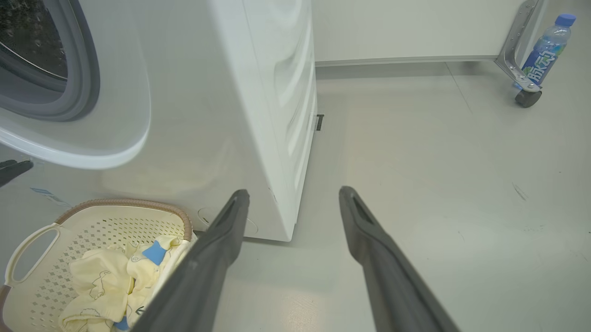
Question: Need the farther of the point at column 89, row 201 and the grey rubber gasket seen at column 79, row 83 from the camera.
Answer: the point at column 89, row 201

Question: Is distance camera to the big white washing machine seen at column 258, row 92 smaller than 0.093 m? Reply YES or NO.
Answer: NO

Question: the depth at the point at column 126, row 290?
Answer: 0.374 m

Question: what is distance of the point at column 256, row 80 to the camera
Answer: 0.218 m

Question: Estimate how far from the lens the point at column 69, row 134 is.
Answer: 0.317 m

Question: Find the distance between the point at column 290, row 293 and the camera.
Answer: 0.387 m

